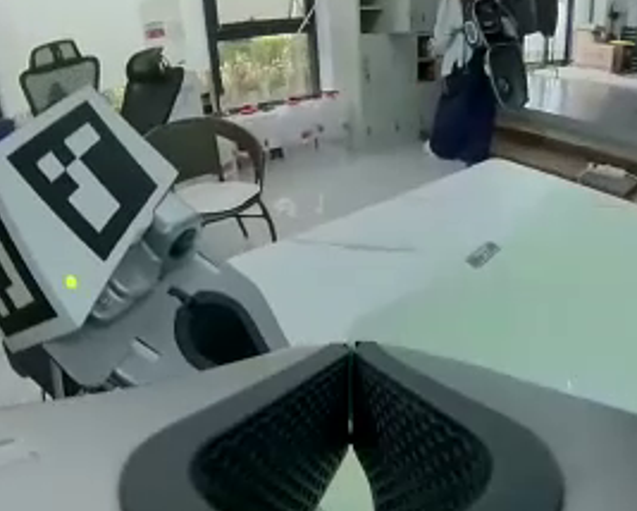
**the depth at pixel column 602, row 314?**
0.31 m

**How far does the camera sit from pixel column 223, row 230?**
2.07 m

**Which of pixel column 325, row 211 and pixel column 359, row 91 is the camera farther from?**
pixel column 359, row 91

